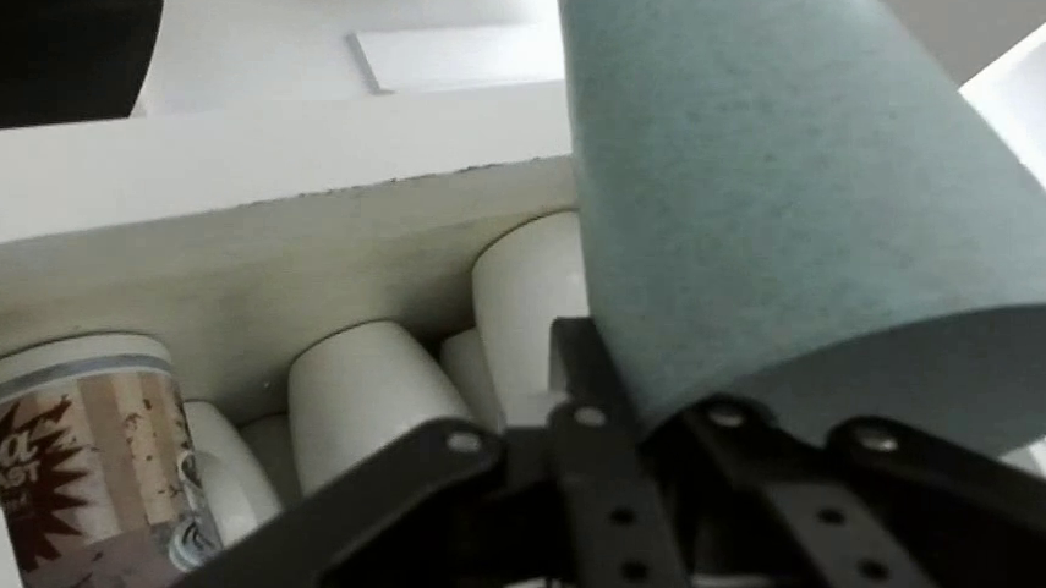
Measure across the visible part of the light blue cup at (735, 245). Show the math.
Real span ≈ 7.0 cm
Opposite edges: (611, 353), (941, 69)
Span in the image = sqrt((941 - 611)^2 + (353 - 69)^2) = 435 px
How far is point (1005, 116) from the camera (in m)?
1.256
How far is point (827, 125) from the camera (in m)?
0.132
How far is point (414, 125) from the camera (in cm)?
34.0
